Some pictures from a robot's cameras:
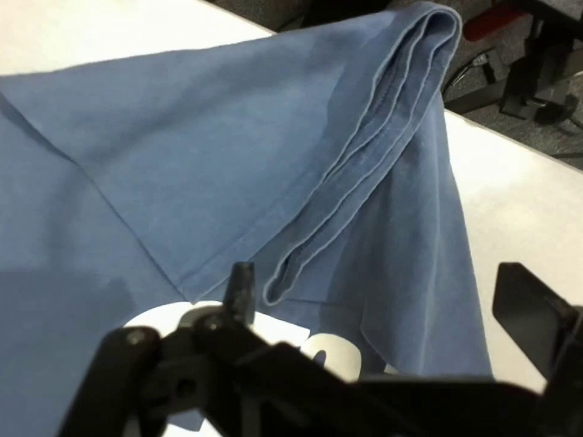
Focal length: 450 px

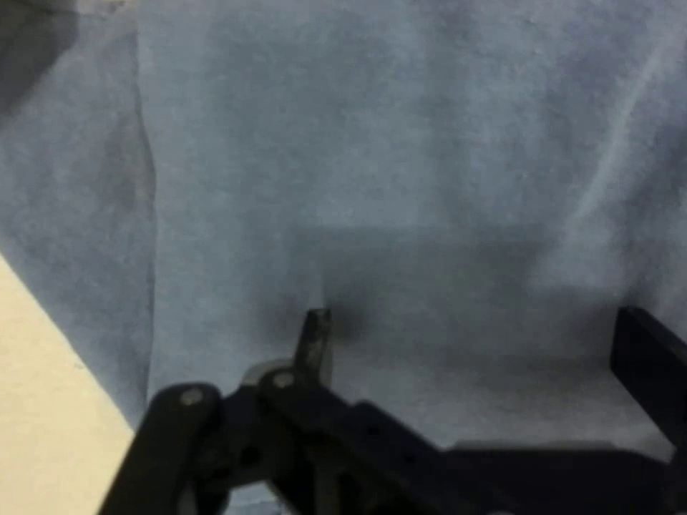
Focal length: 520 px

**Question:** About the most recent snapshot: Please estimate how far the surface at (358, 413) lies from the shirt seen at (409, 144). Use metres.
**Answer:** 0.079

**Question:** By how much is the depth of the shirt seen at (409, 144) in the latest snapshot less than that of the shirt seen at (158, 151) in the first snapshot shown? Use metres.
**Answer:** 0.149

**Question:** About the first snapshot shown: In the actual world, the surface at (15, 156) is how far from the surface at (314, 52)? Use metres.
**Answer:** 0.205

